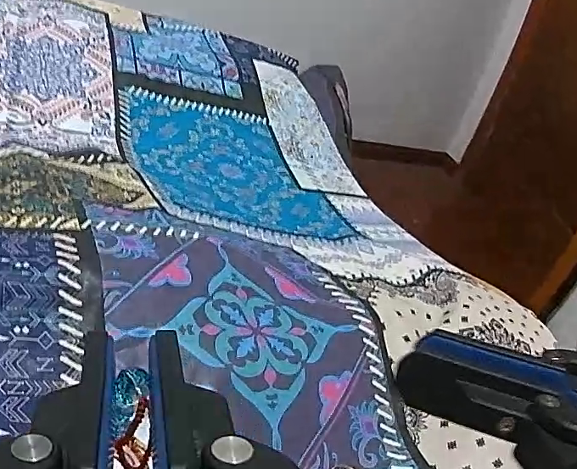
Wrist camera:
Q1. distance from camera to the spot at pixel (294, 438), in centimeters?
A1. 28.9 centimeters.

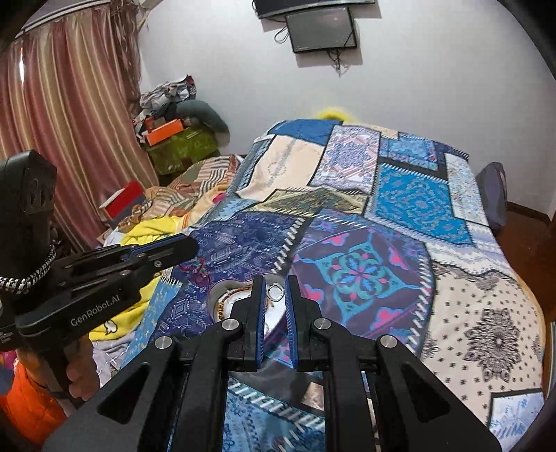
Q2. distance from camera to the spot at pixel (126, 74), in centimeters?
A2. 126.7 centimeters.

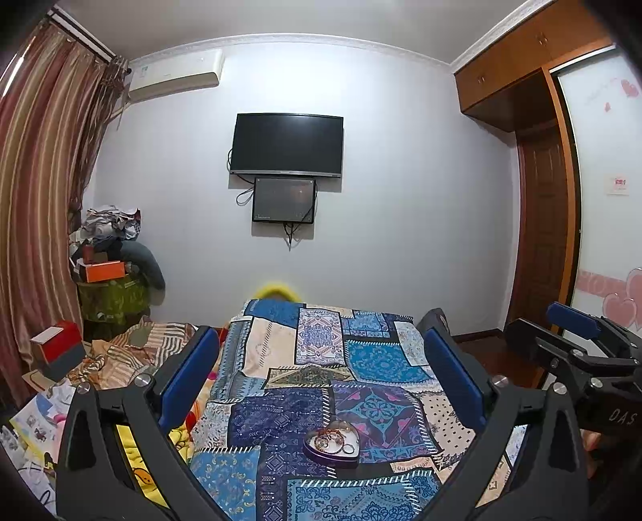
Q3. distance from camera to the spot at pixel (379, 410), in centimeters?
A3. 43.7 centimeters.

